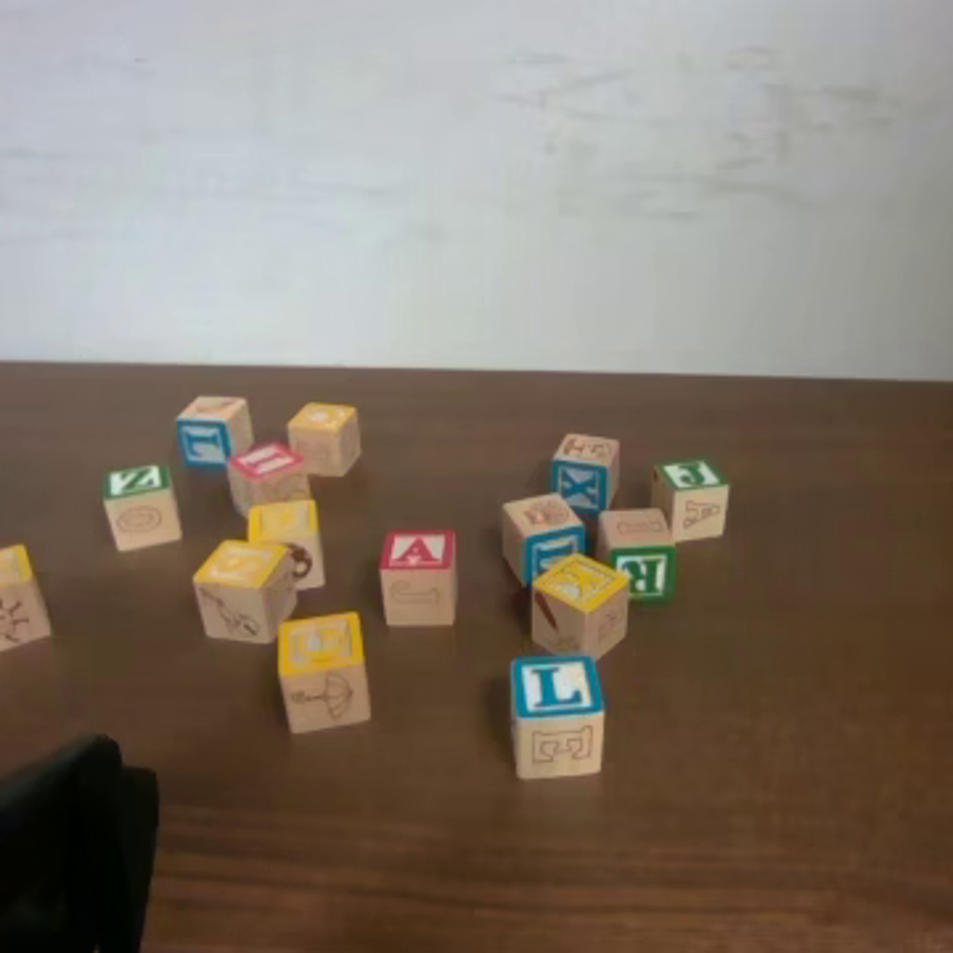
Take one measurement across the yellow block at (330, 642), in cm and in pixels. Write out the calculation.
Actual size ~ 3.1 cm
Edge pixels: (278, 650), (362, 638)
Apparent size = sqrt((362 - 278)**2 + (650 - 638)**2) = 85 px
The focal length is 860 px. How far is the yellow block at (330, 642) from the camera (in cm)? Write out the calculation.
Distance from the camera = focal length * actual size / apparent size = 860 * 3.1 / 85 = 31.4 cm
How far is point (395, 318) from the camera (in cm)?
62.1
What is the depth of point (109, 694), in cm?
34.1
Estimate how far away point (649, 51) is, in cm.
53.6
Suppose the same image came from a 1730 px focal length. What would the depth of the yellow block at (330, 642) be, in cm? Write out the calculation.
Distance from the camera = focal length * actual size / apparent size = 1730 * 3.1 / 85 = 63.1 cm
